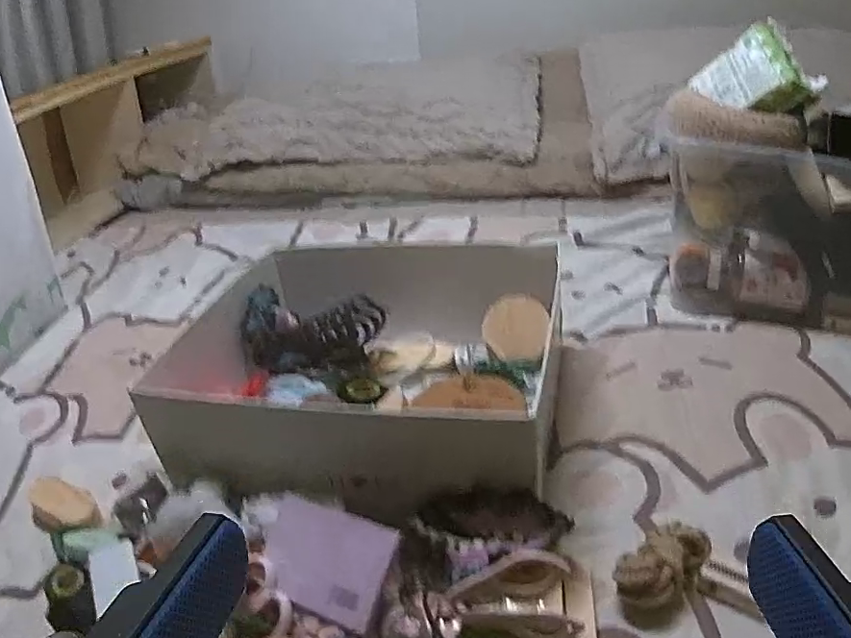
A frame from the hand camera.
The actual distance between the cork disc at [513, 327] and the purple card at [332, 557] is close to 30 centimeters.
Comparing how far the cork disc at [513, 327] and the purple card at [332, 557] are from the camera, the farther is the cork disc.
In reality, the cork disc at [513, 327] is 6 centimeters wide.
